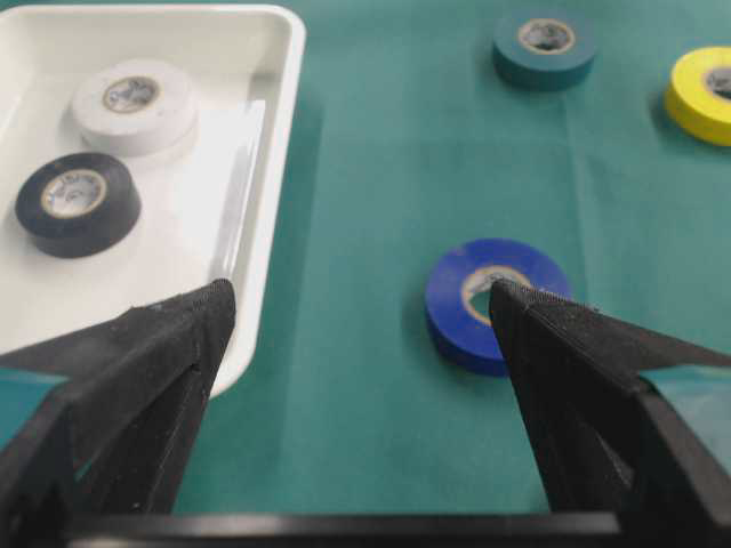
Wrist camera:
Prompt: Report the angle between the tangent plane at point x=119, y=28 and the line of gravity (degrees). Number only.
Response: 18

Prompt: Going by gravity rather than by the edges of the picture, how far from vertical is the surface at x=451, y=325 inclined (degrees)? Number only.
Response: 86

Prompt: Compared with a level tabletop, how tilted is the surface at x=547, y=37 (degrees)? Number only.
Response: 11

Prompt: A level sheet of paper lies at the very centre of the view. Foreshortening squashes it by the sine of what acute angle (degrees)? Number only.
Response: 55

